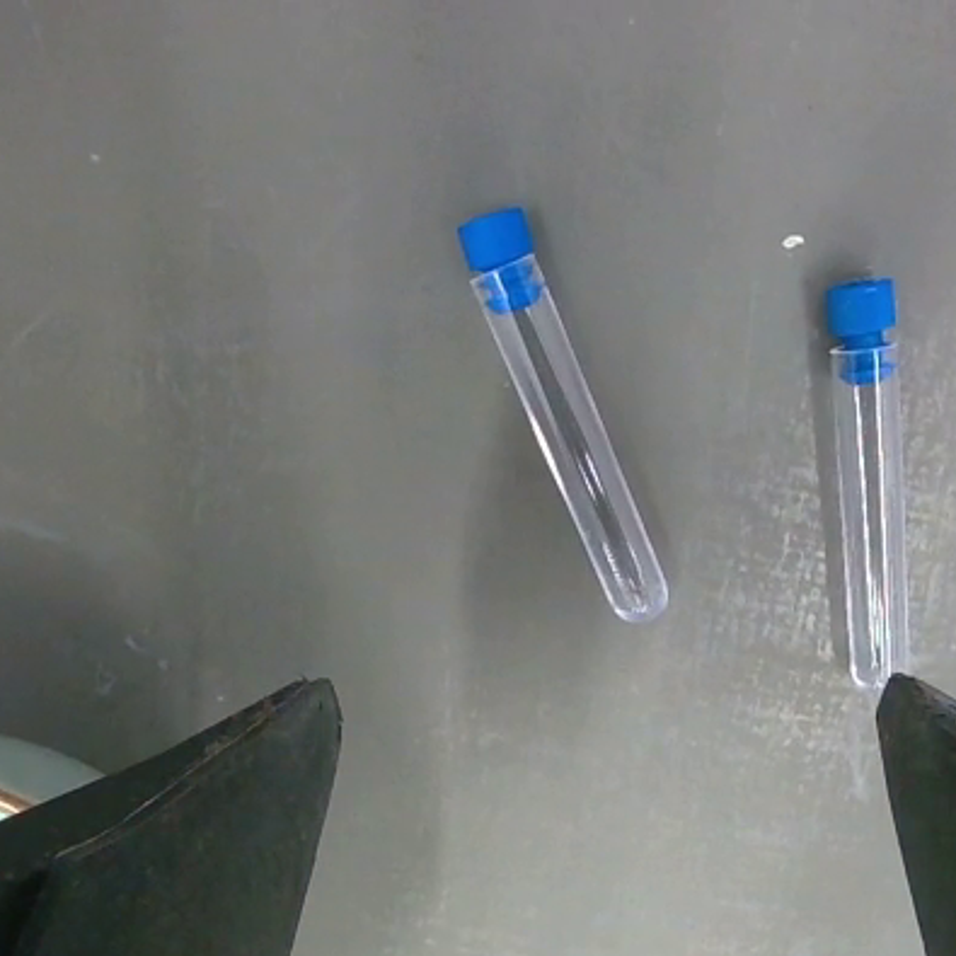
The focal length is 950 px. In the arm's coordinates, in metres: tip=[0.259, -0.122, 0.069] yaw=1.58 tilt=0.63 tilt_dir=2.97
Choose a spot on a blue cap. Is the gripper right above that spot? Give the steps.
Blue cap: at (497, 240)
Where the gripper would land: (573, 607)
Offset right in the image ≈ -0.014 m
Offset up in the image ≈ 0.073 m
Image right, in the arm's axes = (cos(yaw), sin(yaw)) = (cos(1.58), sin(1.58)) = (-0.009, 1.000)
Image up, in the arm's axes = (-sin(yaw), cos(yaw)) = (-1.000, -0.009)
Move = offset right × image right + offset up × image up = -0.014 × (-0.009, 1.000) + 0.073 × (-1.000, -0.009) = (-0.073, -0.015) m
New position = tip + move = (0.259, -0.122) + (-0.073, -0.015) = (0.186, -0.137) m
Length of the move = √((-0.073)² + (-0.015)²) = 0.075 m
Lined up (within 0.02 m)? 0.075 ≥ 0.02, so no
